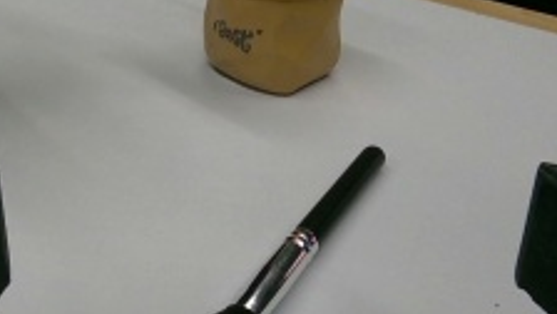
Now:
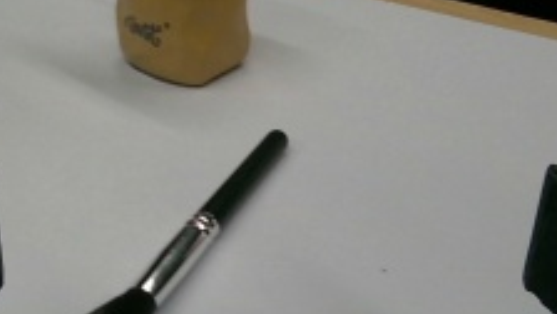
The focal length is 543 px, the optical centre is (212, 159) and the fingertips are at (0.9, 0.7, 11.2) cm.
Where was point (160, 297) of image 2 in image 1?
out of view
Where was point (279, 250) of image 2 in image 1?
[381, 273]
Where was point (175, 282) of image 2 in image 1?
[277, 301]
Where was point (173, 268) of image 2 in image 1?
[274, 286]
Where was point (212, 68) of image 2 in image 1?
[301, 77]
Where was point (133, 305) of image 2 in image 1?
out of view
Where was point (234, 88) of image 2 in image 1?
[323, 98]
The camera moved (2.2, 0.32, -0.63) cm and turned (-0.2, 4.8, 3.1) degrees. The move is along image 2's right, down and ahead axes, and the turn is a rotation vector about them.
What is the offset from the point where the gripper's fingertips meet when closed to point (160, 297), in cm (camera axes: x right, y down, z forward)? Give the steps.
Match in image 1: out of view, so can't triangulate
Depth ≈ 18.5 cm
Right of the camera = (x − centre x) × depth / focal length = (160 − 212) × 18.5 / 543 = -1.8 cm
Down from the camera = (y − centre y) × depth / focal length = (297 − 159) × 18.5 / 543 = 4.7 cm
From the fingertips = (right, down, depth) − fingertips = (-1.8, 4.7, 18.5) − (0.9, 0.7, 11.2) = (-2.7, 4.0, 7.3) cm
Between the fingers? no
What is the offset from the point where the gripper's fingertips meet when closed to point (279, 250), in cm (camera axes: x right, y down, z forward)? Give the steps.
Match in image 1: (381, 273)
Lens distortion: small
Without the rotation = (381, 273) rotated by (0.2, -4.8, -3.1) degrees = (338, 261)
Parallax in x = 338 − 279 = 59 px
Pixels from centre = 338 − 212 = 126 px
Depth = (focal length × move right − pixels from centre × move ahead) / parallax = (543 × 2.2 − 126 × (-0.63)) / 59 = (1194.6 − (-79.38)) / 59 = 1273.98 / 59 = 21.6 cm
Right of the camera = (x − centre x) × depth / focal length = (279 − 212) × 21.6 / 543 = 2.7 cm
Down from the camera = (y − centre y) × depth / focal length = (250 − 159) × 21.6 / 543 = 3.6 cm
From the fingertips = (right, down, depth) − fingertips = (2.7, 3.6, 21.6) − (0.9, 0.7, 11.2) = (1.8, 2.9, 10.4) cm
Between the fingers? no
